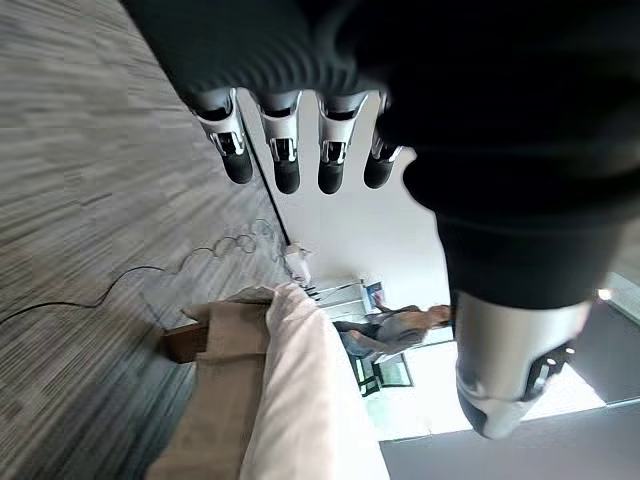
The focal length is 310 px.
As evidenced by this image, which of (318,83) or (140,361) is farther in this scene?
(140,361)

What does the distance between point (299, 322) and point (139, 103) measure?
110.1 centimetres

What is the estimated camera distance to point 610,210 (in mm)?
64

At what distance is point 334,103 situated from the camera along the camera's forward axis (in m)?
0.13

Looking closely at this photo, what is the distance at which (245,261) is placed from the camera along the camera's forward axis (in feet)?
6.29

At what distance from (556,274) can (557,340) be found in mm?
31

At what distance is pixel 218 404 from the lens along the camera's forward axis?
27.44 inches

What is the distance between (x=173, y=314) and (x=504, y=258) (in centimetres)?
122.7

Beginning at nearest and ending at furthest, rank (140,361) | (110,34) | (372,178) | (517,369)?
(517,369) → (372,178) → (140,361) → (110,34)

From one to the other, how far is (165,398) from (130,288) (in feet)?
1.20

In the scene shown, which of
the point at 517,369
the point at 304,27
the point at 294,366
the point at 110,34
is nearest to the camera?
the point at 304,27

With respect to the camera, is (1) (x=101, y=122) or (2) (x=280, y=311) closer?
(2) (x=280, y=311)

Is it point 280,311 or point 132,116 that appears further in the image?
point 132,116

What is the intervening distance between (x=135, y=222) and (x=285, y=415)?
2.771 ft

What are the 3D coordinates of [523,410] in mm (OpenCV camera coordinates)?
(76, 59, 122)

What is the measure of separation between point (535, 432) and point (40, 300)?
71.97 inches

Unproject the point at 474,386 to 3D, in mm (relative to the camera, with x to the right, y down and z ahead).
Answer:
(58, 50, 123)

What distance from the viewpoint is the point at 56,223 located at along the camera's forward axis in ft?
2.55

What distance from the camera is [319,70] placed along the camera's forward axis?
0.255 feet

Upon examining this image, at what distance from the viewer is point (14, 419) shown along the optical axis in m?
0.59

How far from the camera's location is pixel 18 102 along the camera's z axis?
2.428ft

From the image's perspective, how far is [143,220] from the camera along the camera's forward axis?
3.590 feet

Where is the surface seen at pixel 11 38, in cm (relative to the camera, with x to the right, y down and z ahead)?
(-77.7, -54.2, 74.9)
